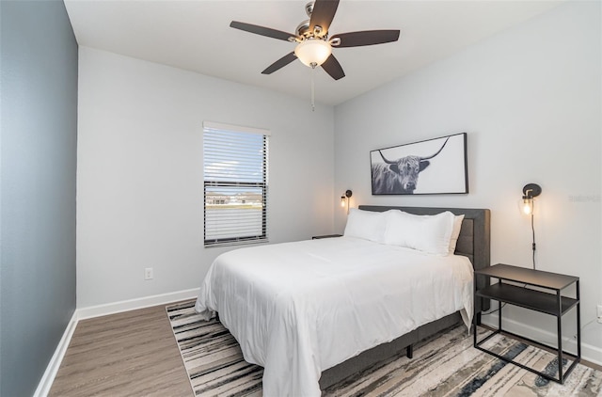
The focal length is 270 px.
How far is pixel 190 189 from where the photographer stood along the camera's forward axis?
11.0 feet

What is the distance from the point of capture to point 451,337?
7.80 feet

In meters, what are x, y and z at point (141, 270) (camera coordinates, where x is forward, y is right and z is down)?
(3.06, -1.78, 0.80)

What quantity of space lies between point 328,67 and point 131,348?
2.83 metres

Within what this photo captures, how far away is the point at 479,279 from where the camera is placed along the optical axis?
2.54 m

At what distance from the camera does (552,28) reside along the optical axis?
2.23 meters

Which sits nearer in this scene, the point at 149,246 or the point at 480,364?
the point at 480,364

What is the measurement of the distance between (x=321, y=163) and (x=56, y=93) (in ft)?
10.6

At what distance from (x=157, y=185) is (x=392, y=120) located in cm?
302

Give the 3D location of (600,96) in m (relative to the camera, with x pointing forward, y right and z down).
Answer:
(2.01, 2.20, -0.75)

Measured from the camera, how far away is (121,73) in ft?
9.69

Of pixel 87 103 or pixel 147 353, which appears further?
pixel 87 103

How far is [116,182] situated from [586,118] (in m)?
4.25

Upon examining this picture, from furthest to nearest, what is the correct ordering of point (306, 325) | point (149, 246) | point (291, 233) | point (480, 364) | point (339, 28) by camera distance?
point (291, 233) > point (149, 246) > point (339, 28) > point (480, 364) > point (306, 325)

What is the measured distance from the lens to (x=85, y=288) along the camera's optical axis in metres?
2.79

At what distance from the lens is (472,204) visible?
2.77m

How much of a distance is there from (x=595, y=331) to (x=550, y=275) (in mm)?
471

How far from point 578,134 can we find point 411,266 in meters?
1.64

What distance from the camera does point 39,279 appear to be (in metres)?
1.66

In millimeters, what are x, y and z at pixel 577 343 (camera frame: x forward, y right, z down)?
(2061, 2078, 1094)

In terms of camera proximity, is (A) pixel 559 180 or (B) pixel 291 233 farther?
(B) pixel 291 233

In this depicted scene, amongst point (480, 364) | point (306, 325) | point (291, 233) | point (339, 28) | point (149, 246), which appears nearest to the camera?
point (306, 325)

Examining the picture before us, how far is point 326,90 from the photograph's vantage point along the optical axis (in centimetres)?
391
